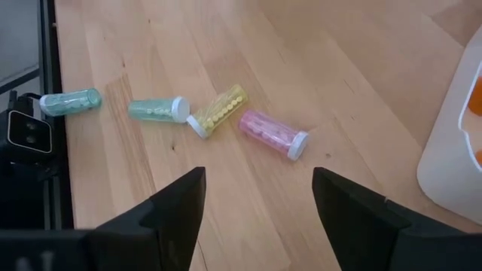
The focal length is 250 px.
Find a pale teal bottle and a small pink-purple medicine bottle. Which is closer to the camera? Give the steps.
Pale teal bottle: at (168, 110), depth ≈ 24.8 cm
Small pink-purple medicine bottle: at (280, 136), depth ≈ 21.8 cm
Depths: 21.8 < 24.8
Closer: small pink-purple medicine bottle
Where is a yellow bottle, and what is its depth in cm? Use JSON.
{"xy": [209, 116], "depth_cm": 24.5}
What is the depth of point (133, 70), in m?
0.310
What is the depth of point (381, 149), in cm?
21.5
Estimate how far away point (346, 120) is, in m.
0.231
